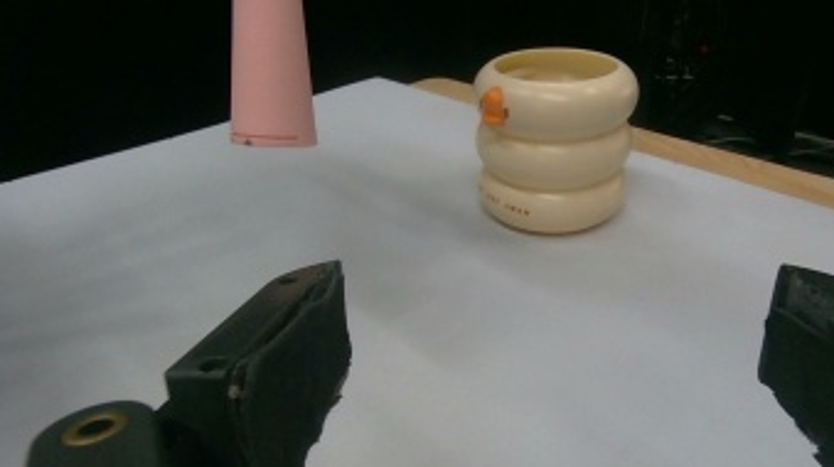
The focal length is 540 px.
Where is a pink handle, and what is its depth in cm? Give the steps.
Location: (271, 92)
Endpoints: (232, 58), (306, 58)
Apparent span = 306 - 232 = 74 px
True span ~ 2.6 cm
Depth = focal length * true span / apparent span = 540 * 2.6 / 74 = 19.0 cm
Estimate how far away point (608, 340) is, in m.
0.274
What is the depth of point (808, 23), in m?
1.421
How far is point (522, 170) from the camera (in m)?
0.329
